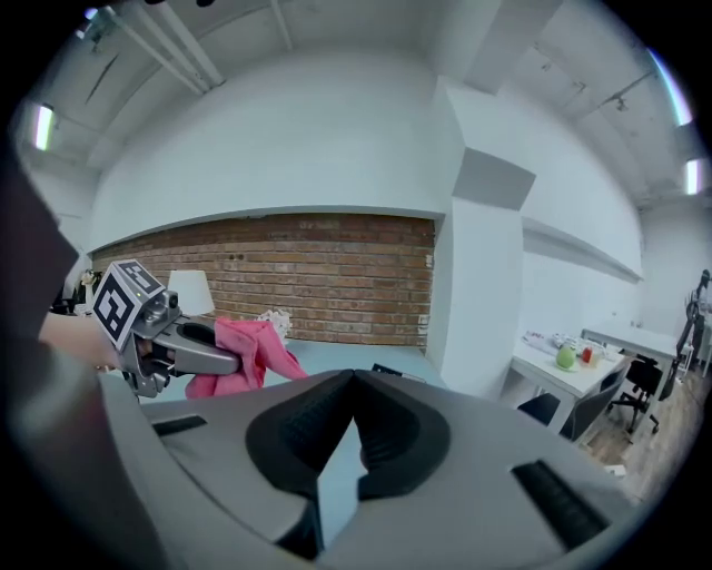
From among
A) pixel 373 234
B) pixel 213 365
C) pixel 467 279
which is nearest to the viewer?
pixel 213 365

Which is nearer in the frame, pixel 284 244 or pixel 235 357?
pixel 235 357

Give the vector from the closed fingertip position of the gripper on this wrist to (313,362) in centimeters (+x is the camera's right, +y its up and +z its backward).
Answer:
(-16.9, -26.7, -52.6)

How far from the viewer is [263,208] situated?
2.247ft

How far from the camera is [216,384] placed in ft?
0.465

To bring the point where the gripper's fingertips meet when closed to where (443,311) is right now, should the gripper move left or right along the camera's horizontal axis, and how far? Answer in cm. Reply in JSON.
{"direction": "right", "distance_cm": 39.3}

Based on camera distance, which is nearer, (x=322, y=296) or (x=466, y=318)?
(x=466, y=318)

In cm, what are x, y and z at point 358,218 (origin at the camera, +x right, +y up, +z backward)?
(1.1, 32.6, -80.6)

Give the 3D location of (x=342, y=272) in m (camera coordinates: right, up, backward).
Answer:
(-0.072, 0.057, -0.824)

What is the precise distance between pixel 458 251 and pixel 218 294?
4.217 feet

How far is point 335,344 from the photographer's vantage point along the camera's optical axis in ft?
2.698

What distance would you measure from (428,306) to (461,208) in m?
0.492

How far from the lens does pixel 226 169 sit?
665mm

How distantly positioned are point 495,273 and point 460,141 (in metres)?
0.562

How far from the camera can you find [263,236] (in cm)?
82.0

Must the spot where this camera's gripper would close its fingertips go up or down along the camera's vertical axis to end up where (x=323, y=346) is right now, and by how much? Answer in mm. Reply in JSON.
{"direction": "down", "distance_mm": 257}

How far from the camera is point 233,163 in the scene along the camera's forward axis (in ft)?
2.174

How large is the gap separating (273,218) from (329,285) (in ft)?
1.566

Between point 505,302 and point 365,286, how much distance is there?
673 millimetres

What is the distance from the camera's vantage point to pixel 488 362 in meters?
0.623

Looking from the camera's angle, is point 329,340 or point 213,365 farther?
point 329,340

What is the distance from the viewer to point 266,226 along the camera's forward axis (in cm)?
81.6

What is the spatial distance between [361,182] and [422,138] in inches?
16.19

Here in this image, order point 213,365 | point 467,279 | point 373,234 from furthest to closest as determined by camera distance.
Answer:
point 373,234 → point 467,279 → point 213,365

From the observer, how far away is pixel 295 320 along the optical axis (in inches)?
33.02

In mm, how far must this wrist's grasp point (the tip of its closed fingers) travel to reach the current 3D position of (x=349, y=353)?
684

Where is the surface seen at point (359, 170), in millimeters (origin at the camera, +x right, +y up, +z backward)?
(15, 501, -661)
